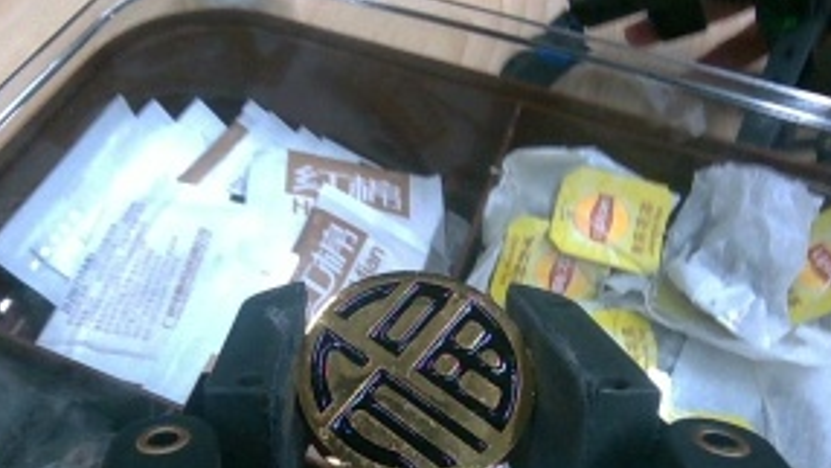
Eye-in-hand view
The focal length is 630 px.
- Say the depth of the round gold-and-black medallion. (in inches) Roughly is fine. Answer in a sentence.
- The range from the camera to the round gold-and-black medallion is 4 in.
